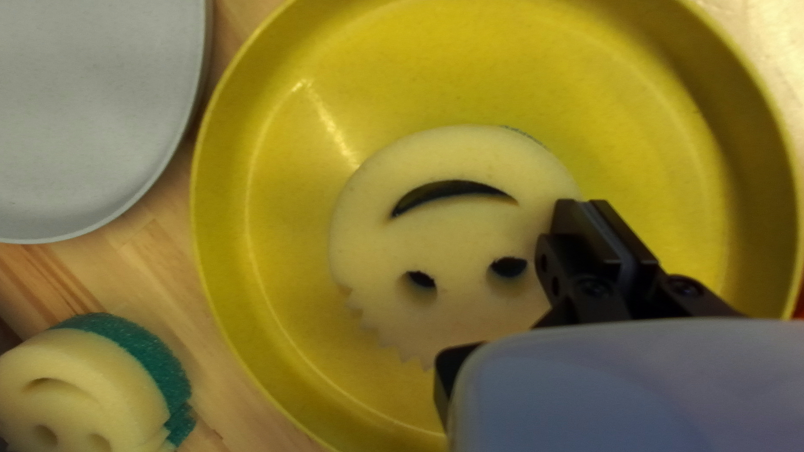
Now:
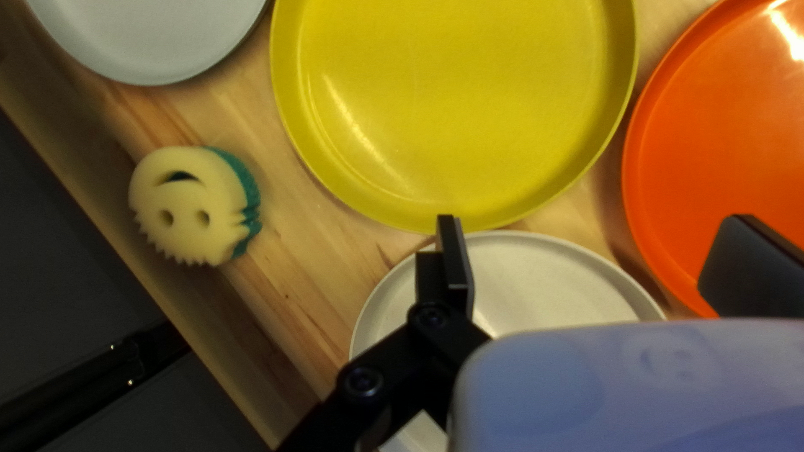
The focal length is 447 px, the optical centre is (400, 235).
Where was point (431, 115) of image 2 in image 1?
hidden
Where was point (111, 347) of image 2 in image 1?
out of view
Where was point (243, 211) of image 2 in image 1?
[163, 426]
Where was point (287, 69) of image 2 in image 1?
[221, 239]
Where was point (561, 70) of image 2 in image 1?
hidden
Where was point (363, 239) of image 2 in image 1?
out of view
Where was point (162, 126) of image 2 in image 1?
[39, 279]
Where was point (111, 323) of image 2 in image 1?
out of view
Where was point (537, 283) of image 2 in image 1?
out of view
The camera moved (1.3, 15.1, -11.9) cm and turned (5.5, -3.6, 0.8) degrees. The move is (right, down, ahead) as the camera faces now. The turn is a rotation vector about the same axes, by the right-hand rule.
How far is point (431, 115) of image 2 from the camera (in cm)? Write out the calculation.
In image 1: hidden, so can't triangulate
Depth by eye ≈ 33.3 cm
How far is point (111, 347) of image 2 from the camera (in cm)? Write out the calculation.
In image 1: out of view, so can't triangulate
Depth by eye ≈ 47.6 cm
